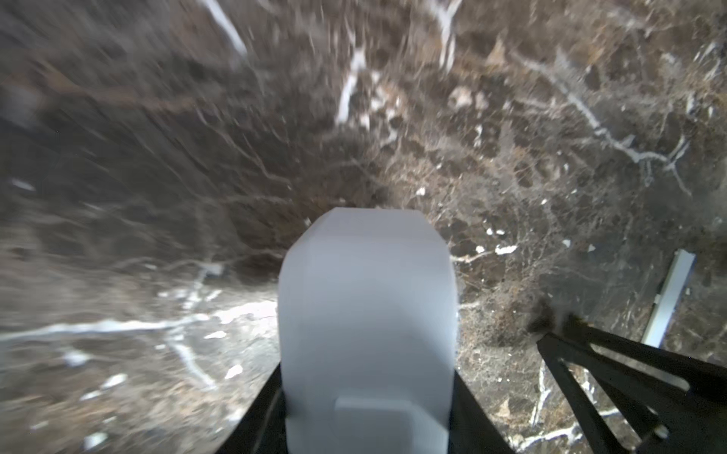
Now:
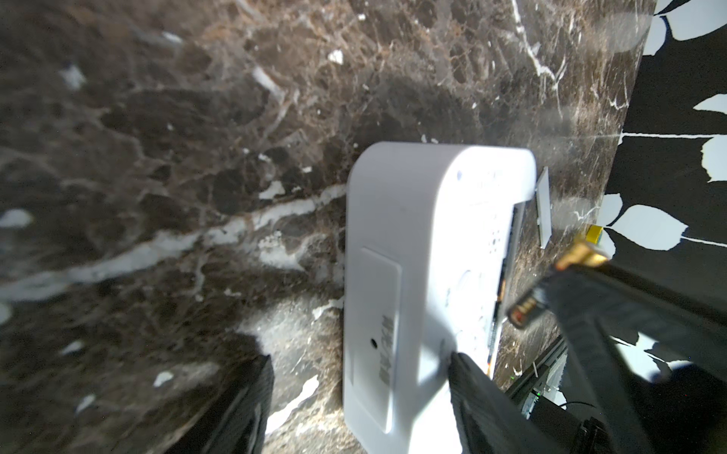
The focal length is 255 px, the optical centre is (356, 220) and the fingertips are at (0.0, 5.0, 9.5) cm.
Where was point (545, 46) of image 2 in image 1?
[642, 135]
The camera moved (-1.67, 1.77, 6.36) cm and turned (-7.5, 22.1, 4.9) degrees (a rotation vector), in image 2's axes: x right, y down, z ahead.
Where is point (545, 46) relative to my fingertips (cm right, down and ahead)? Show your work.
Same point in image 1: (642, 135)
Lens distortion: small
With the camera's turn undone = (642, 135) rotated by (7.5, -22.1, -4.9) degrees = (482, 109)
Disparity in x = 482 - 545 = -63 px
Pixels from centre = 482 - 356 = 126 px
Depth = (focal length * move right - pixels from centre * move ahead) / disparity = (255 * (-1.67) - 126 * 6.36) / (-63) = (-425.85 - 801.36) / (-63) = -1227.21 / (-63) = 19.5 cm
Right of the camera ≈ 14.5 cm
Down from the camera ≈ -12.5 cm
Offset = (right, down, depth) - fingertips = (14.5, -12.5, 19.5) - (0.0, 5.0, 9.5) = (14.5, -17.5, 10.0) cm
Between the fingers? no
